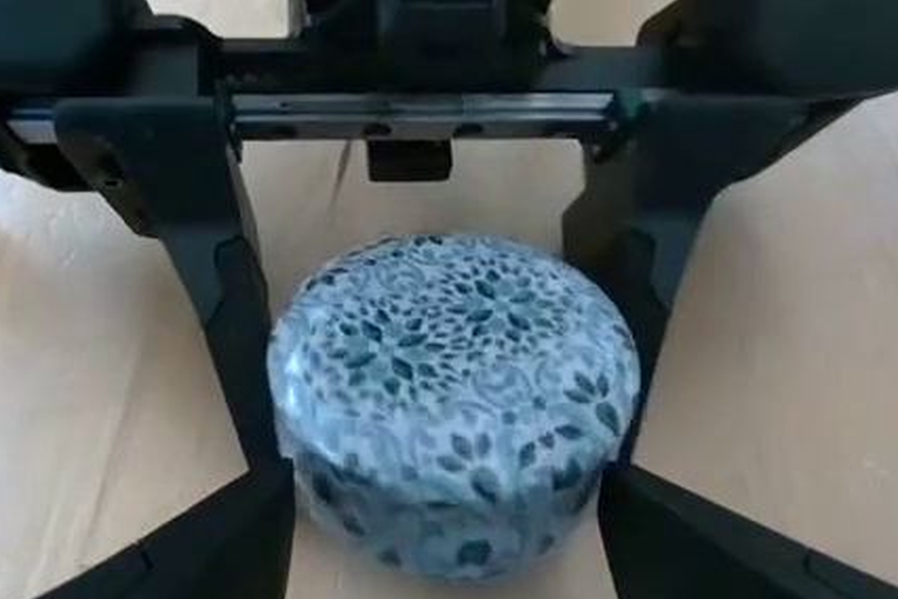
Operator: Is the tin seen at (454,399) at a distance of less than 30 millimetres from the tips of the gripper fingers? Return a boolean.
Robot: True
